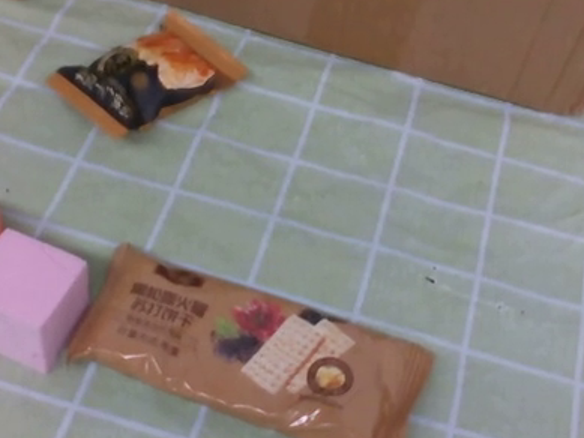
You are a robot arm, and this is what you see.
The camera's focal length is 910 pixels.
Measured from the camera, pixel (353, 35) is 485 millimetres away.
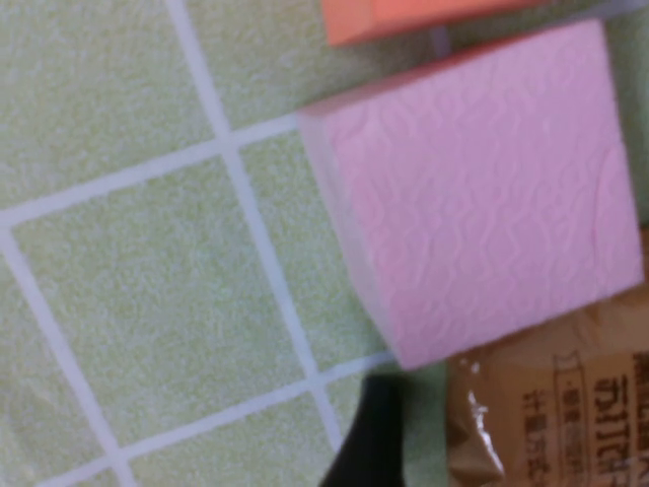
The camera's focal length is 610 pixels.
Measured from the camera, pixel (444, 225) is 80 millimetres away.
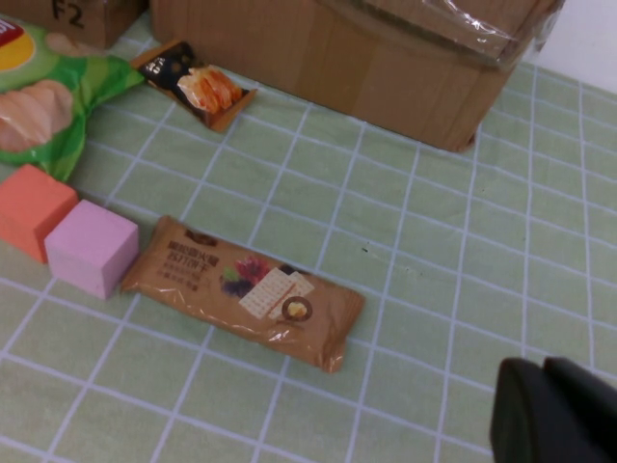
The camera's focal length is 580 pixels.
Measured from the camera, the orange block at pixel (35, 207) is 329 millimetres away.
